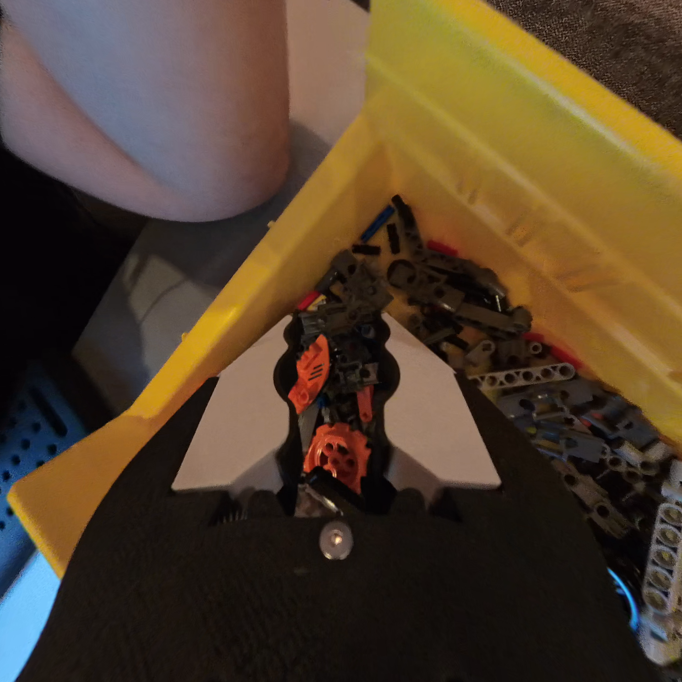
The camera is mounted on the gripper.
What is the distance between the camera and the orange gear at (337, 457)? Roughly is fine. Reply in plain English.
The orange gear at (337, 457) is at a depth of 6 inches.
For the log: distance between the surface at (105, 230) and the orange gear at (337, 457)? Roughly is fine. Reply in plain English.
Between the surface at (105, 230) and the orange gear at (337, 457), the distance is 10 inches.
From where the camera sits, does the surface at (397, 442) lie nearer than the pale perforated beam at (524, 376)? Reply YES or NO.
YES
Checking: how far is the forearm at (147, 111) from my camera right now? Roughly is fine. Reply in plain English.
In camera coordinates, the forearm at (147, 111) has a depth of 4 inches.
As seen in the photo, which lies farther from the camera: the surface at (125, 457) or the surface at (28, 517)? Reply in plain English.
Between the surface at (28, 517) and the surface at (125, 457), the one that lies farther from the camera is the surface at (125, 457).
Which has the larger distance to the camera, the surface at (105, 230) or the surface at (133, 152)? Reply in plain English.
Comparing how far the surface at (105, 230) and the surface at (133, 152) are from the camera, the farther is the surface at (105, 230).
